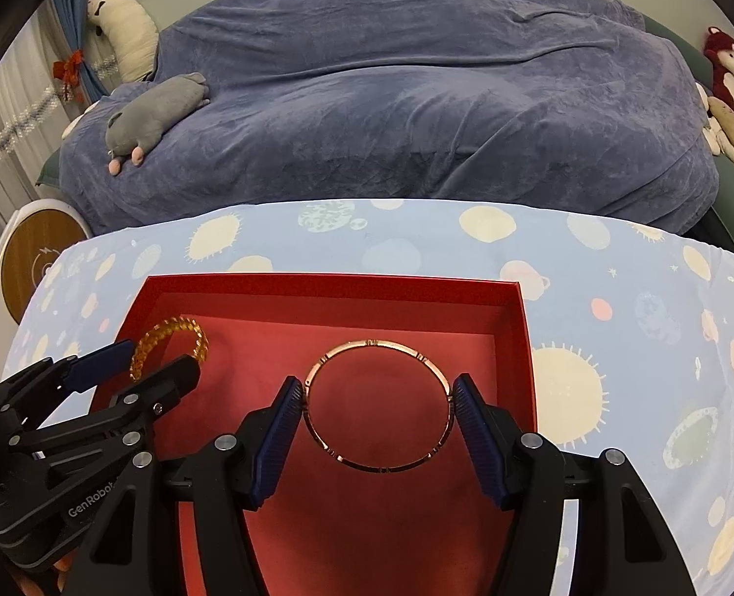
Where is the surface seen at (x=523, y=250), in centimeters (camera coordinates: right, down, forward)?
(11.8, -3.6, 20.6)

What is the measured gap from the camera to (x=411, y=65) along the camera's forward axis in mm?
719

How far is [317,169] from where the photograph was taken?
0.630 meters

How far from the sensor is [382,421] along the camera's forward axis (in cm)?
15.1

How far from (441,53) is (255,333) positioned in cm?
96.1

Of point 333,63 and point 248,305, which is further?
point 333,63

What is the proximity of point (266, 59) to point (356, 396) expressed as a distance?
114.5cm

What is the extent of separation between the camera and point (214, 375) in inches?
7.03

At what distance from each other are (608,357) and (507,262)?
0.100 m

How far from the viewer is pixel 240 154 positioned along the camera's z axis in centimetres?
62.1

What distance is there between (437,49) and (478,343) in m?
0.948

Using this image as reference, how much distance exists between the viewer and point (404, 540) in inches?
4.38

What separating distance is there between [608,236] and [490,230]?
120 mm

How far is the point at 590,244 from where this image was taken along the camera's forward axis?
203mm

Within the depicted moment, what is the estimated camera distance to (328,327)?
0.187m

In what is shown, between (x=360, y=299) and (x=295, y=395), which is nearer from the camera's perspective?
(x=295, y=395)

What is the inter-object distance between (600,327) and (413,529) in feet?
0.564

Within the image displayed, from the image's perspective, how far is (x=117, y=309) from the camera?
23.6cm

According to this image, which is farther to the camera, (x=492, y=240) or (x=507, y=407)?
(x=492, y=240)

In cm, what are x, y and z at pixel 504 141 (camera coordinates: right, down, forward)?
(28.4, -33.2, 52.9)

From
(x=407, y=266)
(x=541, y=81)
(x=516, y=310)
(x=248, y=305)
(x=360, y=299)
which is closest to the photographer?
(x=516, y=310)

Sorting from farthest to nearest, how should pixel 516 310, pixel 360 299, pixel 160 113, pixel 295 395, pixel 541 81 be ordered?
pixel 160 113
pixel 541 81
pixel 360 299
pixel 516 310
pixel 295 395

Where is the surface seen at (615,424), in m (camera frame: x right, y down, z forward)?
(0.146, 0.074, 0.123)
